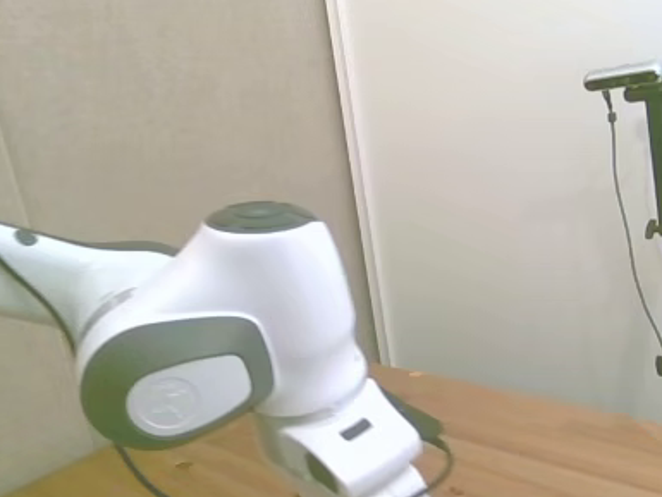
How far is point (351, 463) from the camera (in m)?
0.439
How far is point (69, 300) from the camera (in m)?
0.477
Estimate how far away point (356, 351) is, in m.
0.487
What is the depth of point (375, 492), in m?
0.449
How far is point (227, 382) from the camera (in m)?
0.410
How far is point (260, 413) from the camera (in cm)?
47.4
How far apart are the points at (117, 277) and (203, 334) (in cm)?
11.2
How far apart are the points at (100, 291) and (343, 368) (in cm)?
17.6
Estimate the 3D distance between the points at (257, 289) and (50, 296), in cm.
16.3
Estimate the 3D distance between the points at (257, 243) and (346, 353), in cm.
10.6
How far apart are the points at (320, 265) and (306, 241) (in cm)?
1.9
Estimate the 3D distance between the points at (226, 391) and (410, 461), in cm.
13.9
